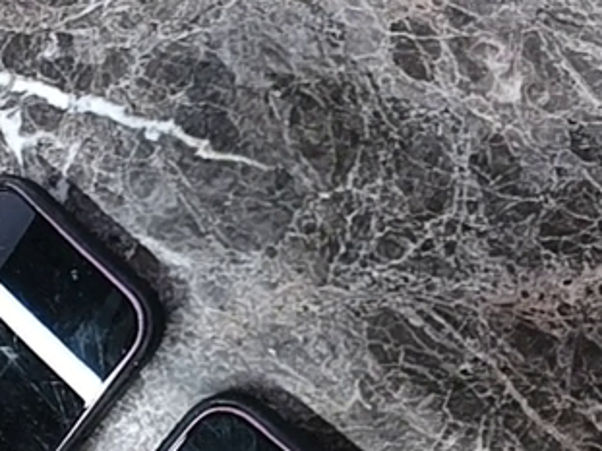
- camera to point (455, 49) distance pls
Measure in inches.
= 7.2
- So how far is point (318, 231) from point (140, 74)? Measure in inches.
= 2.9
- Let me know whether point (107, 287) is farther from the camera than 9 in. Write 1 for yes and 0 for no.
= 0
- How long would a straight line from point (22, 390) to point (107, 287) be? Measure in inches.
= 1.7
